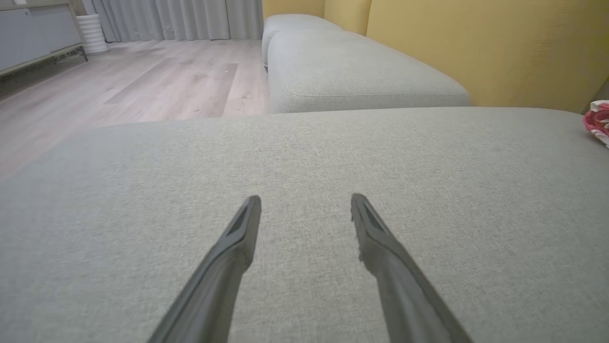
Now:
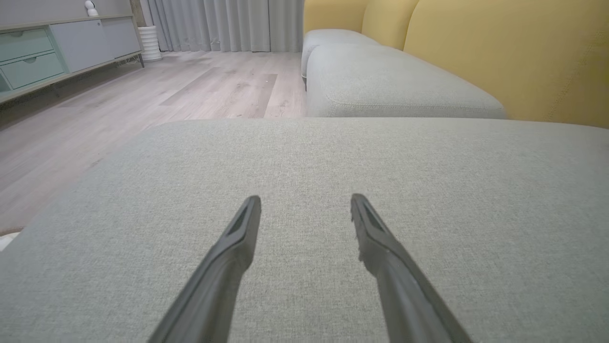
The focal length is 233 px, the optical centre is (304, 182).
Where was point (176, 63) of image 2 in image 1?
[124, 55]
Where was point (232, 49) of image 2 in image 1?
[188, 38]
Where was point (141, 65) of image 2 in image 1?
[84, 59]
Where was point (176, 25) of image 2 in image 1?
[122, 12]
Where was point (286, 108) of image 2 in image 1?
[248, 100]
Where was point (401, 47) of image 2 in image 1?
[364, 32]
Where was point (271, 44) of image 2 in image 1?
[230, 31]
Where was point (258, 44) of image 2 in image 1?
[216, 31]
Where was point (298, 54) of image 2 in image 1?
[259, 41]
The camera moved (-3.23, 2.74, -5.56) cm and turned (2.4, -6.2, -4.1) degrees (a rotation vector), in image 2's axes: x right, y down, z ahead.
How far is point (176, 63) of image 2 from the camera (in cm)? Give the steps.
Match in image 1: (124, 55)
Lens distortion: too large to triangulate
Depth by eye ≈ 271.5 cm
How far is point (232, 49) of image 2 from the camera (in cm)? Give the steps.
Match in image 1: (188, 38)
Lens distortion: small
Corrected for the turn = (188, 38) rotated by (-2.4, 6.2, 4.1) degrees = (230, 50)
Parallax in x = 230 - 232 = -2 px, too small to triangulate
Depth by eye ≈ 345.4 cm
